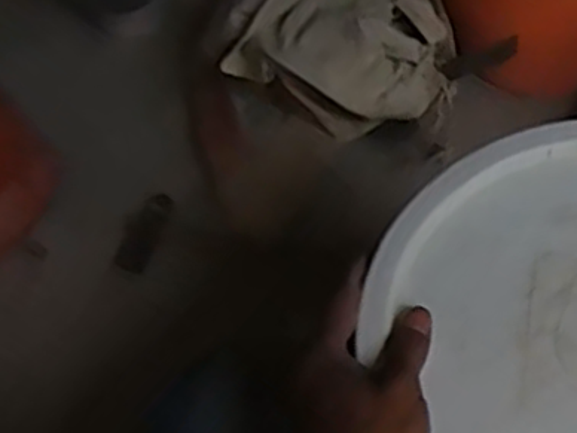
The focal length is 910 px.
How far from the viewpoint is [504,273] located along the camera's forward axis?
1.762 feet

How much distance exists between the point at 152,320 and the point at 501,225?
0.550 metres

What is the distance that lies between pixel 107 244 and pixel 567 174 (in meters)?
0.637

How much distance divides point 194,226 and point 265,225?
0.079m

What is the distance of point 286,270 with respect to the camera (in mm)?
1012

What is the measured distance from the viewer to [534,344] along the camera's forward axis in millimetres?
512

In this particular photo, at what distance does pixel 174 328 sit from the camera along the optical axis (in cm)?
101.8

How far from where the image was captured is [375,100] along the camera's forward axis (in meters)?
0.921

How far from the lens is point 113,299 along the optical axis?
1029mm

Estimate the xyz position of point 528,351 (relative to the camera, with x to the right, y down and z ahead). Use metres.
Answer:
(0.138, 0.078, 0.510)

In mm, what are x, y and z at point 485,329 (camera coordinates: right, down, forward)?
(114, 65, 519)

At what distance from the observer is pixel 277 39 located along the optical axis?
938mm

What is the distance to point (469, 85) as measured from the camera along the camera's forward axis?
952mm

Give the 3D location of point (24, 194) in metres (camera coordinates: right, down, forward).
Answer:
(-0.247, -0.017, 1.005)

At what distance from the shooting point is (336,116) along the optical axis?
0.955m
